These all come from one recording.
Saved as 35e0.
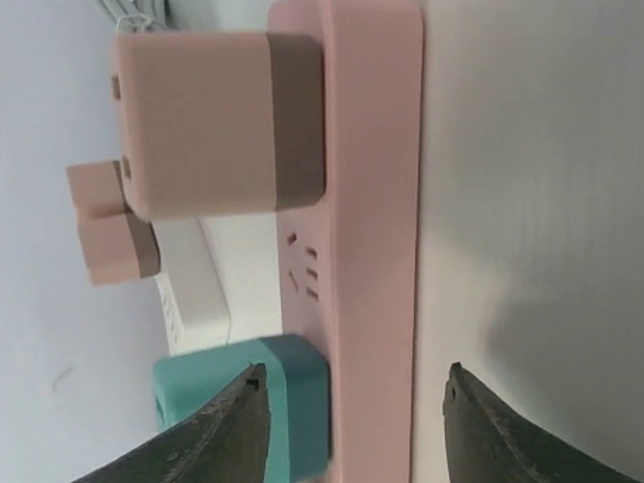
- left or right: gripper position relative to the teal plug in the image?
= right
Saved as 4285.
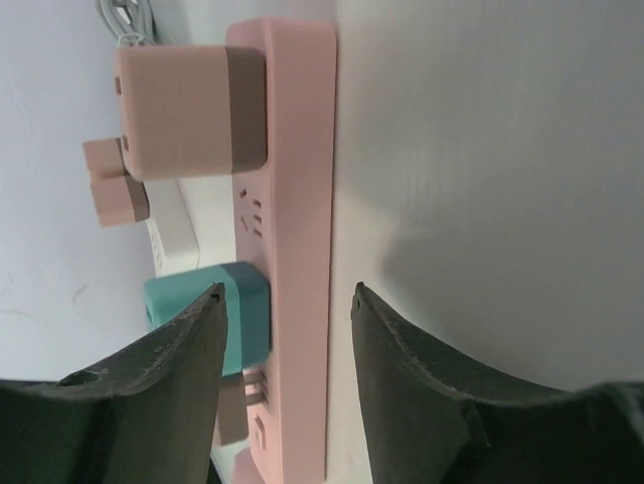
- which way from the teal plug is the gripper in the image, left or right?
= right
